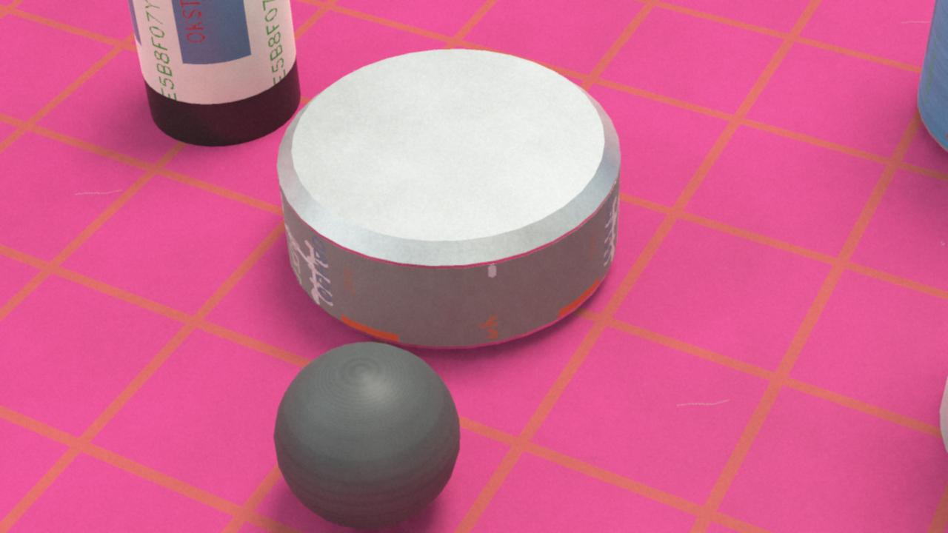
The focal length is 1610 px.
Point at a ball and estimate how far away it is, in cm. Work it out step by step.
Location: (366, 435)
Edge pixels: (273, 435), (459, 435)
Apparent span = 459 - 273 = 186 px
Physical span ≈ 3.9 cm
Depth = focal length × physical span / apparent span = 1610 × 3.9 / 186 = 33.8 cm
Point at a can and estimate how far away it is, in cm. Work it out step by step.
Location: (450, 198)
Edge pixels: (282, 204), (618, 193)
Apparent span = √((618 - 282)² + (204 - 193)²) = 336 px
Physical span ≈ 8.1 cm
Depth = focal length × physical span / apparent span = 1610 × 8.1 / 336 = 38.8 cm
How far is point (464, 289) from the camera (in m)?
0.373
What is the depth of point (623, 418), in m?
0.373
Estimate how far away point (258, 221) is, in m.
0.429
